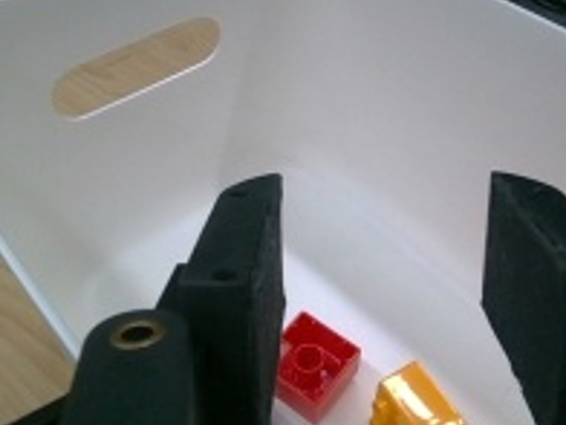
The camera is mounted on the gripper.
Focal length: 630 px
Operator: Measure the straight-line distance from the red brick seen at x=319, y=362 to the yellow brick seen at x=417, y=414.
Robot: 1.8 in
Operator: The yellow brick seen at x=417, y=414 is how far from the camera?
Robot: 9.3 in
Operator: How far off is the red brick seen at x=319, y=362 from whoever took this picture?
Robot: 10.3 in
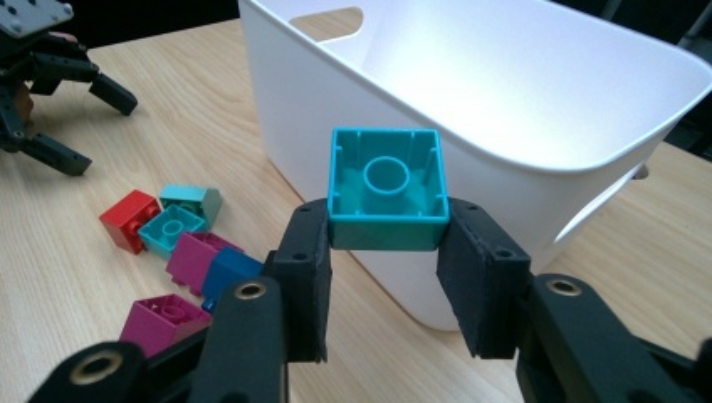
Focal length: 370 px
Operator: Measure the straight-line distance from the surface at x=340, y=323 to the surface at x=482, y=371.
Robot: 3.6 in
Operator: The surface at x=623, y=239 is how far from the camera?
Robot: 12.0 in
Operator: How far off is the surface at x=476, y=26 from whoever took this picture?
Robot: 11.7 in
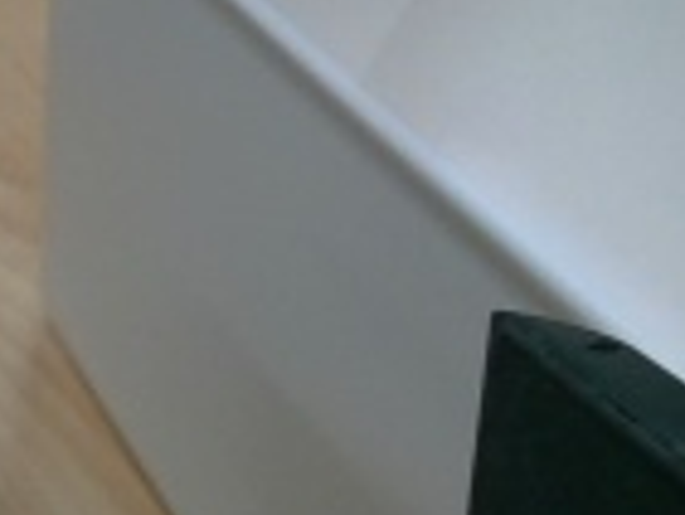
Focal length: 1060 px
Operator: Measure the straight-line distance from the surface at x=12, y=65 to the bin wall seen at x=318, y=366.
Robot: 9.8 in
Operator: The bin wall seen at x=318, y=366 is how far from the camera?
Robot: 6.9 in
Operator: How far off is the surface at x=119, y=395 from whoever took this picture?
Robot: 10.0 in
